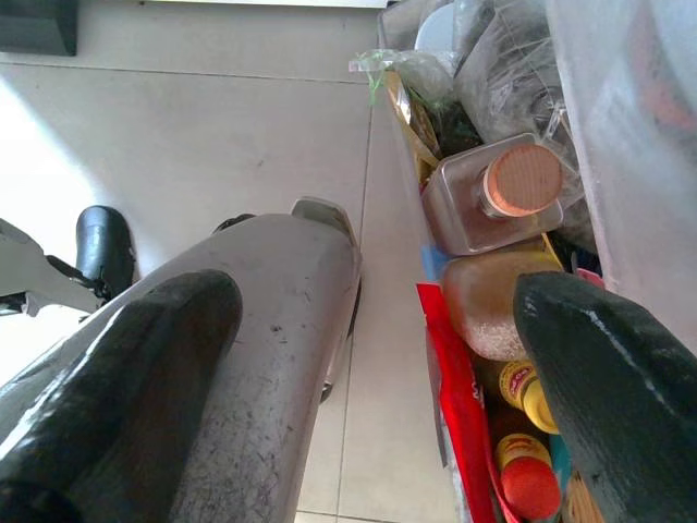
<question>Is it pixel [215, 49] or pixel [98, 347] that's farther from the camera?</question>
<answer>Pixel [215, 49]</answer>
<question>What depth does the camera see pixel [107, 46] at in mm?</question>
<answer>609 mm</answer>
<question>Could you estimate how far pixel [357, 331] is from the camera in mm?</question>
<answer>598 mm</answer>
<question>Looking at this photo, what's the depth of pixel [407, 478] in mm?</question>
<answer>597 mm</answer>
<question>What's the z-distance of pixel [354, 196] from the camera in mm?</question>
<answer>596 mm</answer>
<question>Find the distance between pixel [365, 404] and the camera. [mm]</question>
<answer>601 mm</answer>
